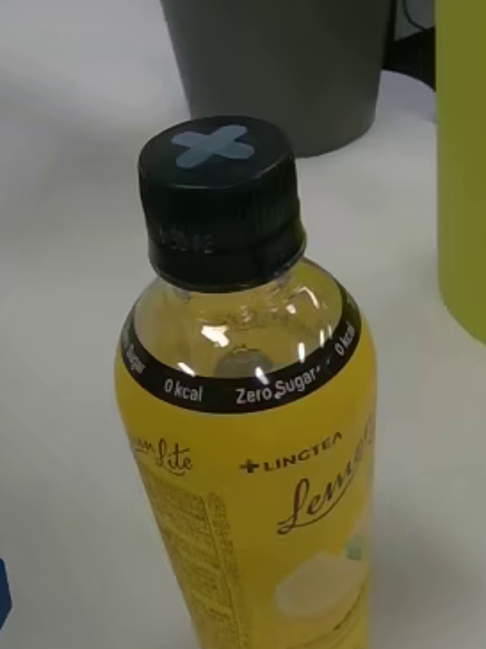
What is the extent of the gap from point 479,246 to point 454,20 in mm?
106

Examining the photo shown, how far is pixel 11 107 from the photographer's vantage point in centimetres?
69.4

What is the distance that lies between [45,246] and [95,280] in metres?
0.063

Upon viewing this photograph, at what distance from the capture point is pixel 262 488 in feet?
0.496

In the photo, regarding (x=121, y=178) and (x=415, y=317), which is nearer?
(x=415, y=317)

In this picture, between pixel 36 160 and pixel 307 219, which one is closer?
pixel 307 219

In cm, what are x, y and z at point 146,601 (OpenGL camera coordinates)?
(-4.0, -11.5, -28.5)

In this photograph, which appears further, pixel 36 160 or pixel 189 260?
pixel 36 160

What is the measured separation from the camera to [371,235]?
47.3cm

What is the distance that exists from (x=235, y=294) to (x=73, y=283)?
342 millimetres

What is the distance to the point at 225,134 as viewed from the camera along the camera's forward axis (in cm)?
13.6

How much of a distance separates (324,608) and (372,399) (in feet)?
0.232

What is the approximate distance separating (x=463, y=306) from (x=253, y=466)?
272 millimetres

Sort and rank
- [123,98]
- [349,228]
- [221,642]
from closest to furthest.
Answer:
[221,642]
[349,228]
[123,98]

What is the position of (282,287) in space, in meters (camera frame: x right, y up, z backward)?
(0.008, 0.007, -0.143)

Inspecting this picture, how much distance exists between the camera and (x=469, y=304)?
0.380 meters

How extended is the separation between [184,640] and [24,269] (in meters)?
0.294

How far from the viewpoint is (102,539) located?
12.23 inches

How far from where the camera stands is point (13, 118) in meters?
0.676

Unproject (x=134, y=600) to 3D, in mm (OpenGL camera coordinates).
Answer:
(-45, -115, -286)

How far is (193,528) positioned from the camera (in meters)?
0.170

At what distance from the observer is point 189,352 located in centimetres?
14.4

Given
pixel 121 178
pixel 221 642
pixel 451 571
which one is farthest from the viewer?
pixel 121 178
